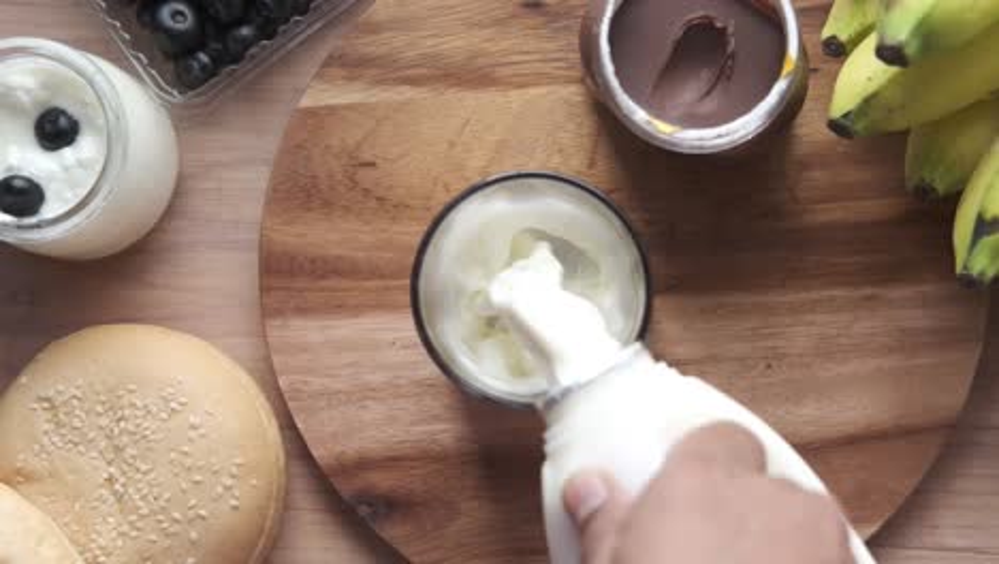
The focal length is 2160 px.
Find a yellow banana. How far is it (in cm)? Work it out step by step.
Position in the image: (859, 77)
Endpoints: (831, 124), (876, 37)
Apparent size = √((876 - 831)² + (124 - 37)²) = 98 px
Physical size ≈ 3.1 cm
Depth = focal length · physical size / apparent size = 2160 · 3.1 / 98 = 68.3 cm
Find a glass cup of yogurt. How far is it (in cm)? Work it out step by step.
Position in the image: (506, 242)
Endpoints: (421, 338), (620, 212)
Apparent size = √((620 - 421)² + (338 - 212)²) = 236 px
Physical size ≈ 7.7 cm
Depth = focal length · physical size / apparent size = 2160 · 7.7 / 236 = 70.5 cm
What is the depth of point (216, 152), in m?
0.760
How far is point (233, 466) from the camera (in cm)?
71.7
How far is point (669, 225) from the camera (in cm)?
72.6
